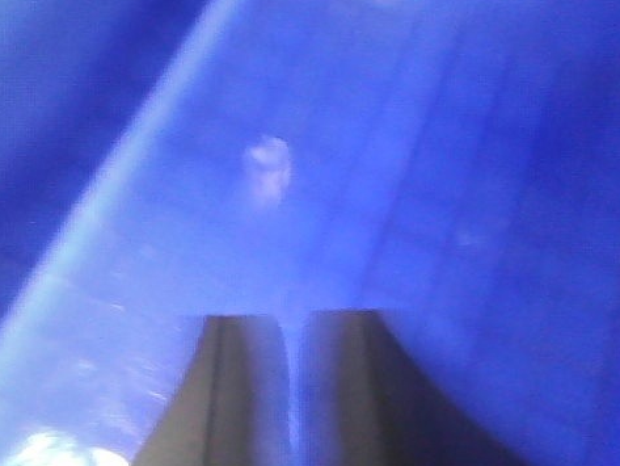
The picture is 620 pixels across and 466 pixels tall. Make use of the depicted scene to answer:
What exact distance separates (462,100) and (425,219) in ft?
0.301

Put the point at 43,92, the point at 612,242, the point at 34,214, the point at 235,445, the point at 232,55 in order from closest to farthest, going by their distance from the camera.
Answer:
the point at 235,445
the point at 43,92
the point at 34,214
the point at 612,242
the point at 232,55

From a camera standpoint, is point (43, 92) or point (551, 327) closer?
point (43, 92)

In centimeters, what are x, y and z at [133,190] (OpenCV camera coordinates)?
(-10.3, -2.5, 37.5)

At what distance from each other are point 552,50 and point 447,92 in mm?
68

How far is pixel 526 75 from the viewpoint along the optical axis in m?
0.425

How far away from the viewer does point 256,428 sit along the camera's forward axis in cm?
8.3

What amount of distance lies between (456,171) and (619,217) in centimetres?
9.5

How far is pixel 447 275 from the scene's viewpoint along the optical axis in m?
0.366

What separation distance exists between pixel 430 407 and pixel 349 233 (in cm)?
29.4

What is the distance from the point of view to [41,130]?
1.084 feet

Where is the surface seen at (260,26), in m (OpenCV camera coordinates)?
(-0.034, -0.142, 0.435)

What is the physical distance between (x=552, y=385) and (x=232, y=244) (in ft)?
0.598

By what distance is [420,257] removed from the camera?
0.369 m

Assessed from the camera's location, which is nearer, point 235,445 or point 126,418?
point 235,445

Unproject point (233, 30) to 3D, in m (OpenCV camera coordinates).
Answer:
(-0.052, -0.138, 0.432)

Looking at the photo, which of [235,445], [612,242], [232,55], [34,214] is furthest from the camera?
[232,55]

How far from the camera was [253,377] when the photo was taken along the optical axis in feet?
0.303

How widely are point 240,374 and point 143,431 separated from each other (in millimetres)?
251

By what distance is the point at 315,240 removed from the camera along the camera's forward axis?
0.370 m

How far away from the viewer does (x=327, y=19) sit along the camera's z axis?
441 mm

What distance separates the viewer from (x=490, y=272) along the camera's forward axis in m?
0.368
